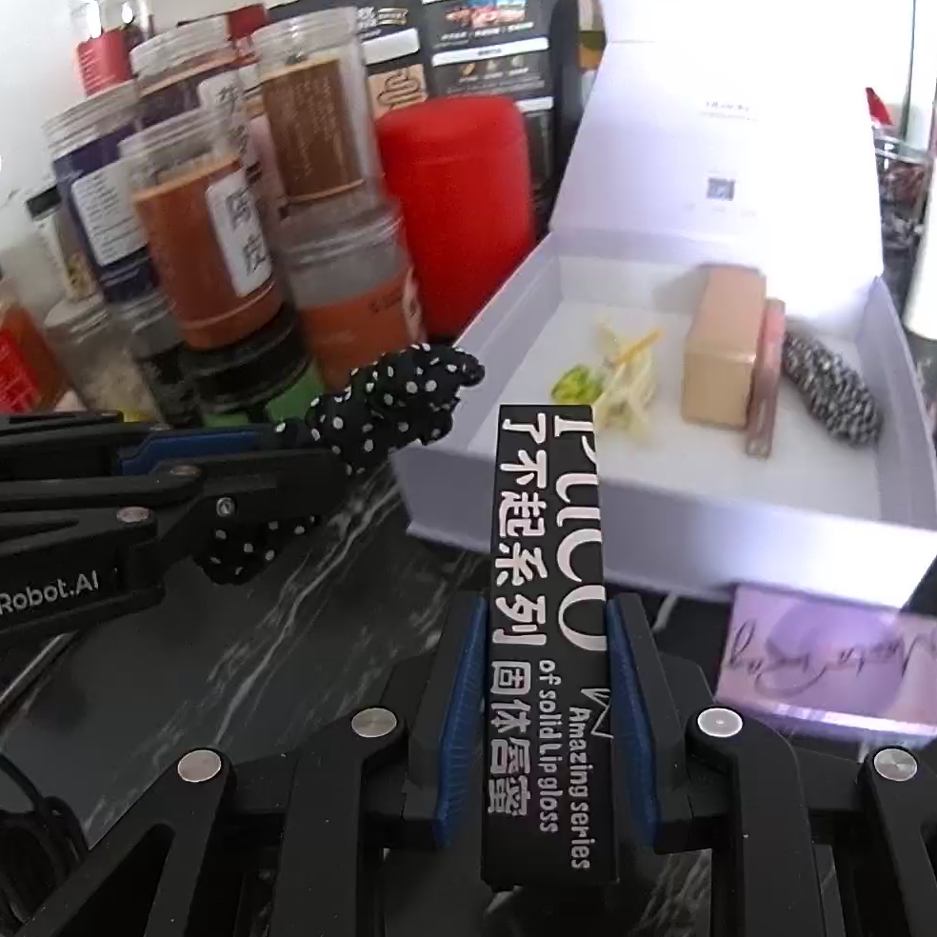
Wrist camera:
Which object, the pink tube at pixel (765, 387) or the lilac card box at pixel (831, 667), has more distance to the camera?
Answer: pink tube
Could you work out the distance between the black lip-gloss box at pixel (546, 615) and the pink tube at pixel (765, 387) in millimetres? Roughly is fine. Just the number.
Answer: 216
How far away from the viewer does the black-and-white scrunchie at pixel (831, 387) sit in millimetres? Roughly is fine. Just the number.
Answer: 284
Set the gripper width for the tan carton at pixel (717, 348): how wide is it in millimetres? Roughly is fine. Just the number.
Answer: 36
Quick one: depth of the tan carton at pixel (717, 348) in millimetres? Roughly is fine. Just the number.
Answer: 276
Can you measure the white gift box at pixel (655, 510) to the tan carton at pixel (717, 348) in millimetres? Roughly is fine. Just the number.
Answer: 109
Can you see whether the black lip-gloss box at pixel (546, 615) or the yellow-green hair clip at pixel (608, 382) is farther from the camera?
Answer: yellow-green hair clip
